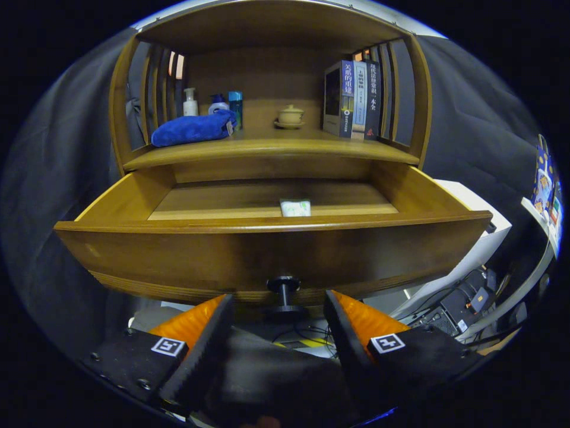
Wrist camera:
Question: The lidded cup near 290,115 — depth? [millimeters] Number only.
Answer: 471

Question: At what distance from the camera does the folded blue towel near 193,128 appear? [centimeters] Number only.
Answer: 33.3

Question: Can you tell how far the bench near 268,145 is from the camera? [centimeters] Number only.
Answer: 29.0

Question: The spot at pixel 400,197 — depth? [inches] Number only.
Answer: 13.3

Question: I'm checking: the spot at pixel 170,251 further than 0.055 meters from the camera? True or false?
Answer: True

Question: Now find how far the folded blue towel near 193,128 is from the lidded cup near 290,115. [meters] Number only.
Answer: 0.268

